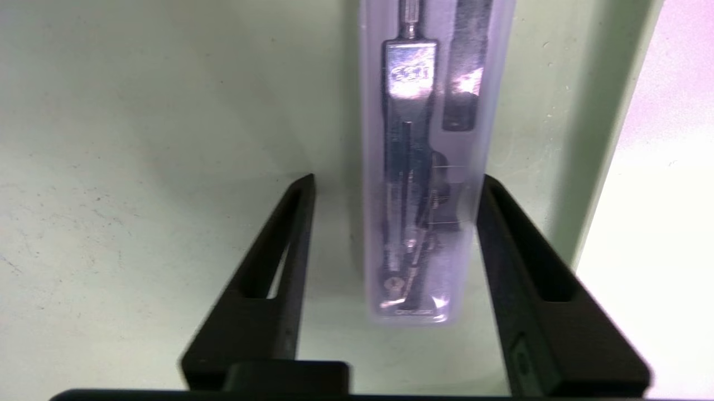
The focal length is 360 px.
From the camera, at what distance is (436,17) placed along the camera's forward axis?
8.8 centimetres

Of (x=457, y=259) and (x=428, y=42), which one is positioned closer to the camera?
(x=428, y=42)

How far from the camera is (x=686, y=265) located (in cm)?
14.6

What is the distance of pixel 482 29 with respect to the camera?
0.089m

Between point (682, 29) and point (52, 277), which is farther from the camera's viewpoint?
point (52, 277)

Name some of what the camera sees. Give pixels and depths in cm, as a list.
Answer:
- tray (140, 167): 12.2 cm
- case (427, 167): 11.3 cm

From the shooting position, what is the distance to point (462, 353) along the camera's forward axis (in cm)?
17.7

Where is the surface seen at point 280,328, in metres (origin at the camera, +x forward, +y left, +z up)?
(0.077, 0.017, -0.027)

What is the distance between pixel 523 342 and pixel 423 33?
7.7cm

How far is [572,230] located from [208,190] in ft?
0.438

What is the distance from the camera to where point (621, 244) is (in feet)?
0.460

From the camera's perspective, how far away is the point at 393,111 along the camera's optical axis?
10.2 centimetres

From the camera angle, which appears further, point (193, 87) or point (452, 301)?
point (452, 301)

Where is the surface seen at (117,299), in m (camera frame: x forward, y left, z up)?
(0.158, 0.107, -0.043)

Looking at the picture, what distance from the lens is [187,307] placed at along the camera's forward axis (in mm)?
160

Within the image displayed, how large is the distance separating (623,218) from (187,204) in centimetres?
16.0

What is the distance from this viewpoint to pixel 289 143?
117mm

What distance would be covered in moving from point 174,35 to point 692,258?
0.663ft
